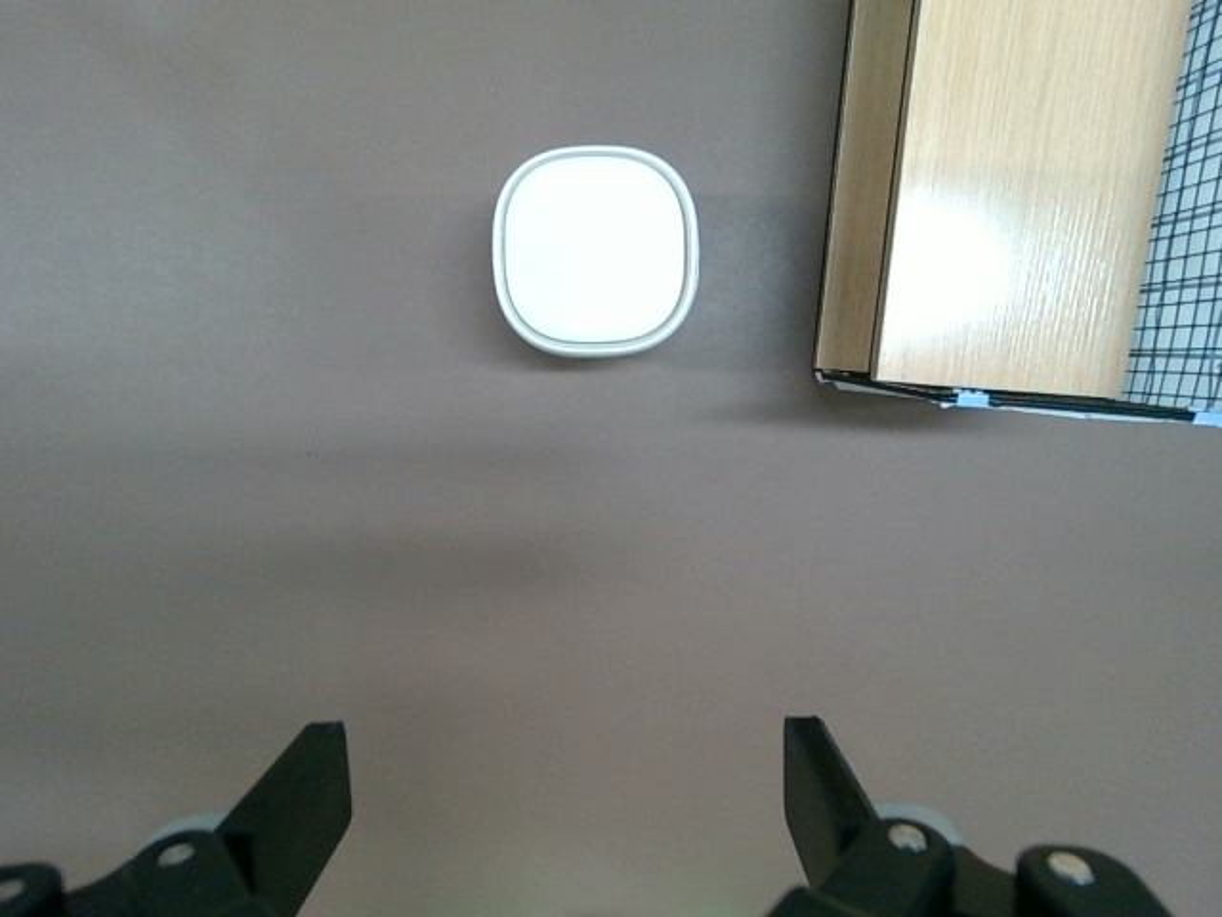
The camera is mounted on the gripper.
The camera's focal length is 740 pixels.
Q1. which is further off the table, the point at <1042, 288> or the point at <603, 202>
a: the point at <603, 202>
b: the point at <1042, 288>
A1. b

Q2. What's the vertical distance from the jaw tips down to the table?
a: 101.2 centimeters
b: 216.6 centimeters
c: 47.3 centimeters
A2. c

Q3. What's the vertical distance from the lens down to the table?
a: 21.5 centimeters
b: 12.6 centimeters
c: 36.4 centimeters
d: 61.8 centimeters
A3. d

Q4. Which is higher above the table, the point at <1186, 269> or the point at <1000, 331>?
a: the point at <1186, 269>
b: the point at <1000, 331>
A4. a

